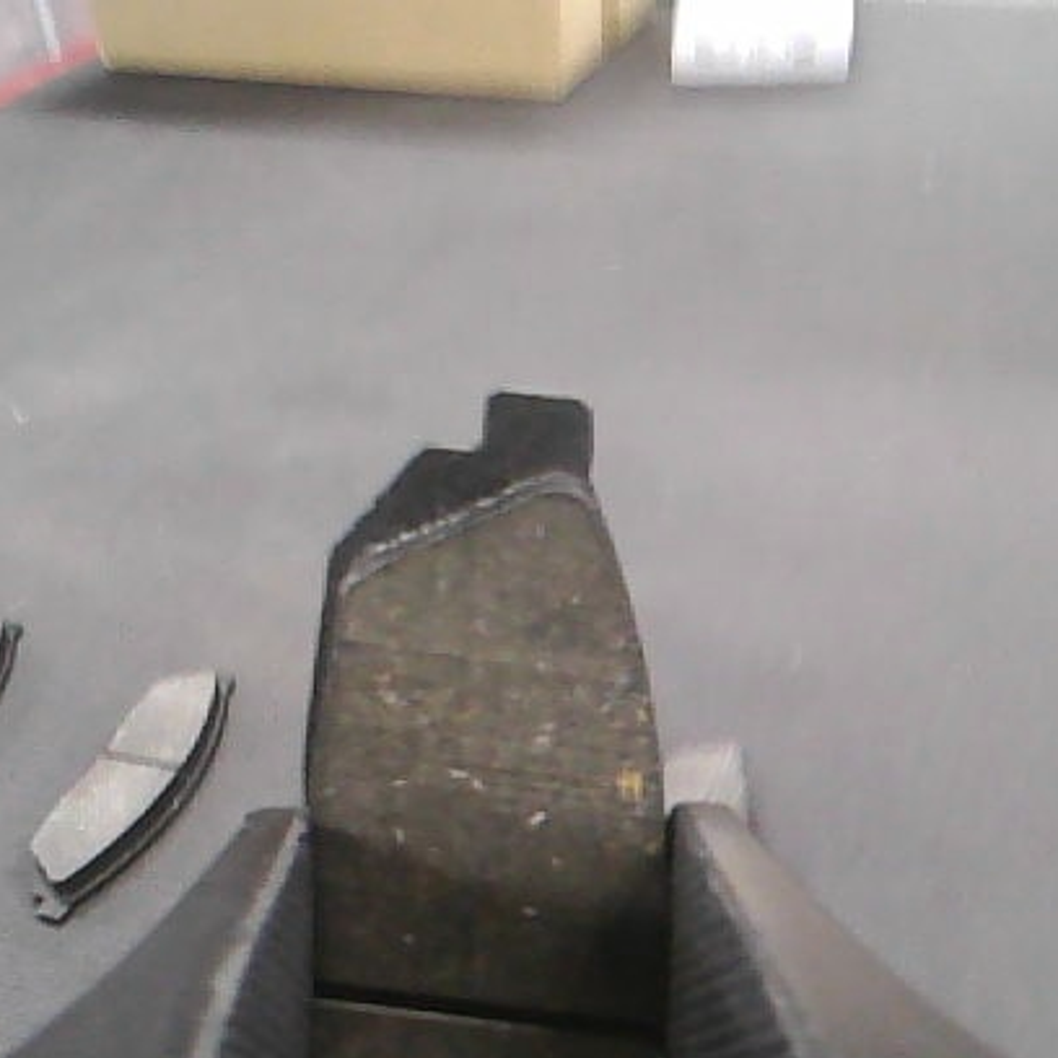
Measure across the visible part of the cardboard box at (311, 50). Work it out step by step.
True size ≈ 46.0 cm
Endpoints: (102, 50), (605, 50)
Apparent size = 605 − 102 = 503 px
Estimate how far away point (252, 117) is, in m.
1.05
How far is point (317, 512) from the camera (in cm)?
59.2
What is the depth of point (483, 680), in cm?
11.7
